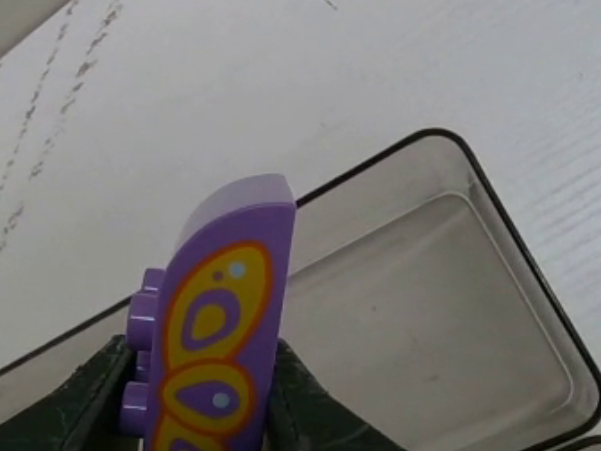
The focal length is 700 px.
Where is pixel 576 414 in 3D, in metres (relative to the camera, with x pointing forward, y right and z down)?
(0.207, 0.079, 0.055)

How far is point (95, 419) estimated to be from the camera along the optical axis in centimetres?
9.2

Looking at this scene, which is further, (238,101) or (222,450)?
(238,101)

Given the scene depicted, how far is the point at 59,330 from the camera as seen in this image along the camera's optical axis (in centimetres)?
25.9

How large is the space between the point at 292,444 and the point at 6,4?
24.7 cm

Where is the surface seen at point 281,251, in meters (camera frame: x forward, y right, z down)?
(0.100, -0.003, 0.004)

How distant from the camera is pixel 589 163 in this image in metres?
0.221

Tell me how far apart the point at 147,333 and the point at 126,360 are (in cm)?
1.1

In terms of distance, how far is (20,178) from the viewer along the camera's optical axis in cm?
27.7

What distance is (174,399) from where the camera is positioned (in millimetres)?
102

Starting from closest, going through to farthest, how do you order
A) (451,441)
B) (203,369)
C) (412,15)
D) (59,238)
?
(203,369) → (451,441) → (412,15) → (59,238)

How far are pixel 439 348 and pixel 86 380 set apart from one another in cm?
13.6

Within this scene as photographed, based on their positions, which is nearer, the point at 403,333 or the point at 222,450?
the point at 222,450

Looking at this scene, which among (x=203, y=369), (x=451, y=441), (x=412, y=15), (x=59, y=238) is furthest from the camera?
(x=59, y=238)

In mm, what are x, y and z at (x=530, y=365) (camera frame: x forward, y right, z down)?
(213, 68, 42)

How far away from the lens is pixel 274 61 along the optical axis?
25.6 centimetres

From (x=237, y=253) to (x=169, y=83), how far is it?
181 millimetres

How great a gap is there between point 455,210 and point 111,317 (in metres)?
0.126

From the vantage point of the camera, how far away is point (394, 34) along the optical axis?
0.245 meters

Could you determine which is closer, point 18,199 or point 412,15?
point 412,15

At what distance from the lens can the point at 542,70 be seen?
23.0 cm

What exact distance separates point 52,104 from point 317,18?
4.40 inches

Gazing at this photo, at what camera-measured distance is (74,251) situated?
264mm
